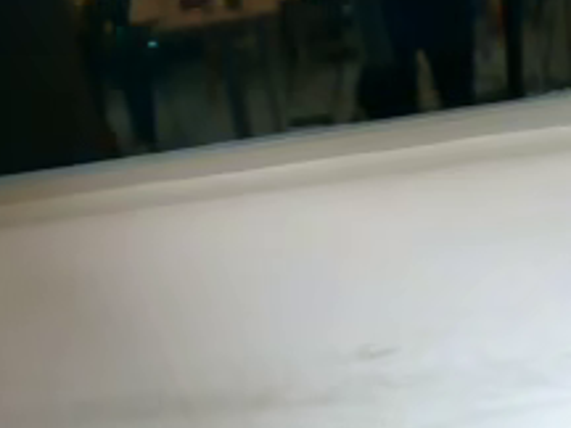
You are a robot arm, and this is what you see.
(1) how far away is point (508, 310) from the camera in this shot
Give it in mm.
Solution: Roughly 801 millimeters.
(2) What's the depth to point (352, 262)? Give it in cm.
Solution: The depth is 78.8 centimeters.
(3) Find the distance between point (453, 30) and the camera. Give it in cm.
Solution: Its depth is about 80.1 centimeters.
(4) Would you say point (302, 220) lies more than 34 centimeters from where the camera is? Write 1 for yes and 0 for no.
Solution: 1
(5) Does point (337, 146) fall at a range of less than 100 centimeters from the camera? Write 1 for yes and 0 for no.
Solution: 1
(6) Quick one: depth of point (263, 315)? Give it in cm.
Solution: I'd estimate 82.3 centimeters.
